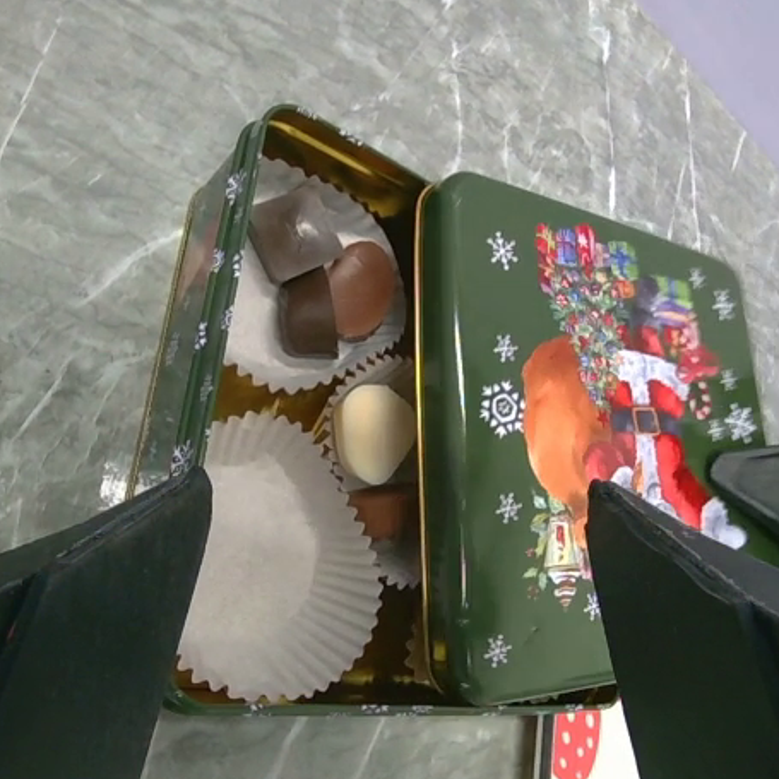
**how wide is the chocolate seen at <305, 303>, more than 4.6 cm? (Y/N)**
N

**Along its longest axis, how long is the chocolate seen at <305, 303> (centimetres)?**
2.8 cm

